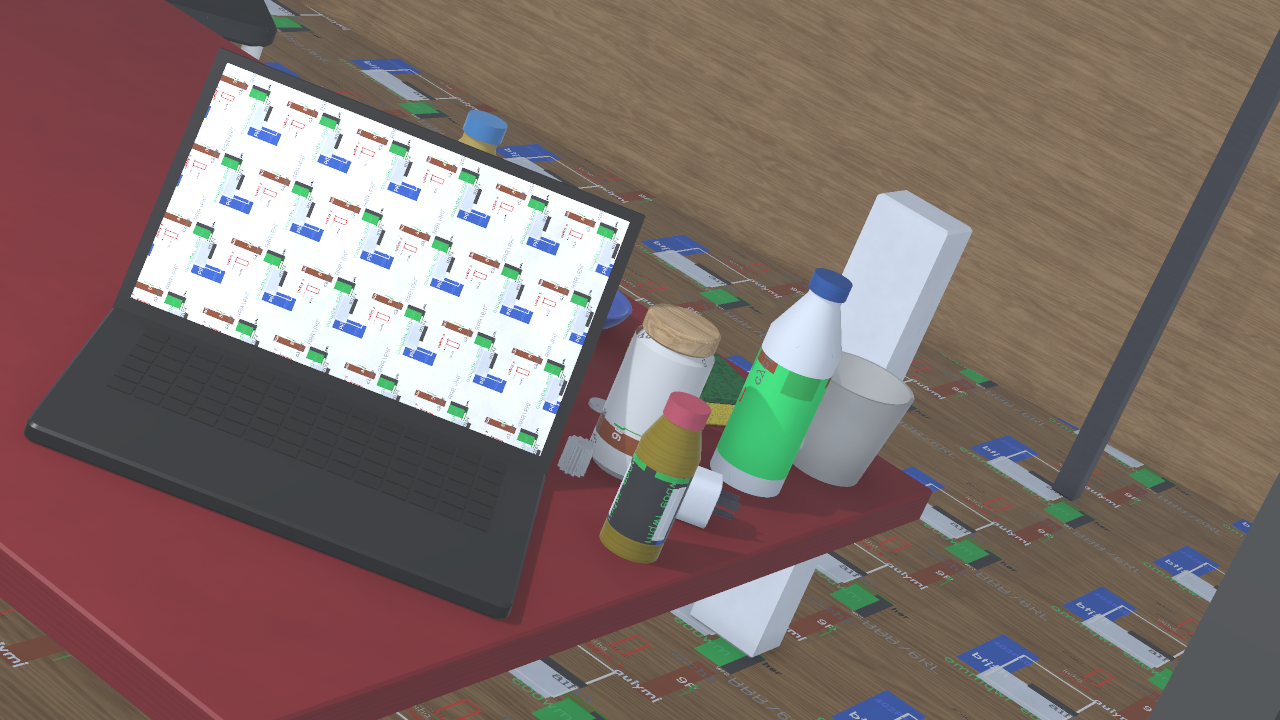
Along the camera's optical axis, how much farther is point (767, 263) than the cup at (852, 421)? 9.7 feet
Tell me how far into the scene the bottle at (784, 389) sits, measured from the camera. 6.3 feet
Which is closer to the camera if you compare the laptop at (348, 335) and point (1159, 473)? the laptop at (348, 335)
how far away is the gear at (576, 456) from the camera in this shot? 6.1 feet
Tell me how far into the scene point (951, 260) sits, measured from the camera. 10.8 feet
